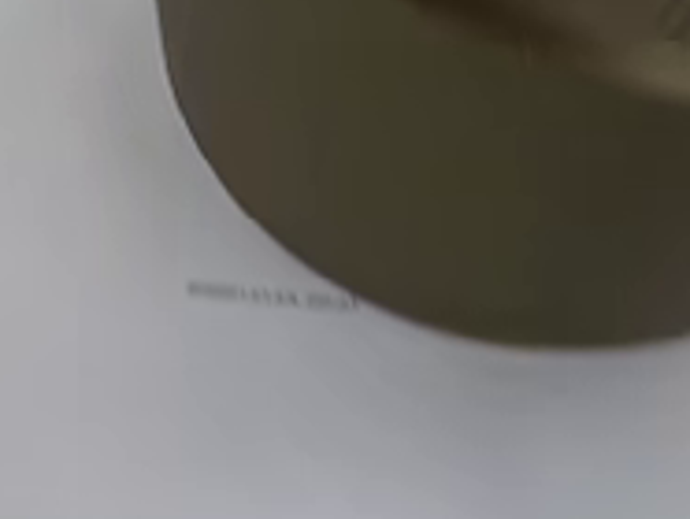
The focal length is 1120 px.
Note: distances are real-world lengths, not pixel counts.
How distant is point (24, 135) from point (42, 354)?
I get 0.056 m.
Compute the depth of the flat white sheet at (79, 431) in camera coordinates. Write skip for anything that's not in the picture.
Somewhere near 0.244 m.
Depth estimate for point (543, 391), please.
Close to 0.258 m.
